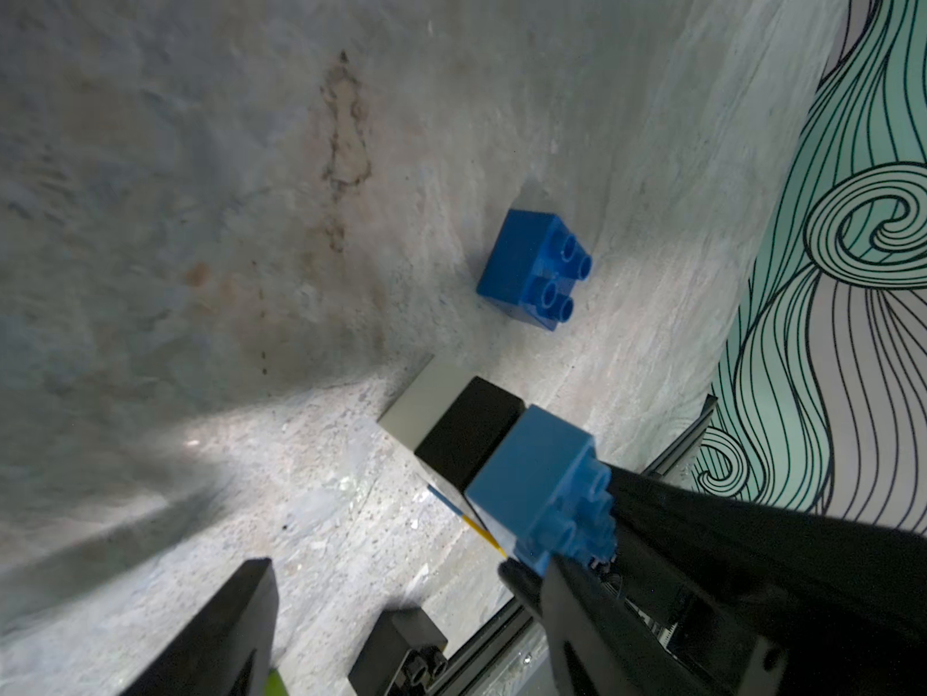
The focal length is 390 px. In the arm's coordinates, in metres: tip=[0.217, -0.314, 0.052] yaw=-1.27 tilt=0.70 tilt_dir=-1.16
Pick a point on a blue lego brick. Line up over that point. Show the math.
Blue lego brick: pixel (536, 264)
Where the gripper would land: (323, 481)
Gap right in the image ~ 0.076 m
Gap up in the image ~ 0.058 m
Image right, in the arm's axes = (cos(yaw), sin(yaw)) = (cos(-1.27), sin(-1.27)) = (0.296, -0.955)
Image up, in the arm's axes = (-sin(yaw), cos(yaw)) = (0.955, 0.296)
Move = gap right * image right + gap up * image up = 0.076 * (0.296, -0.955) + 0.058 * (0.955, 0.296) = (0.078, -0.055) m
Goal = tip + move = (0.217, -0.314) + (0.078, -0.055) = (0.295, -0.369) m
Distance to move = sqrt(0.078**2 + (-0.055)**2) = 0.095 m
Lined up before moving (within 0.02 m)? 0.095 >= 0.02, so no
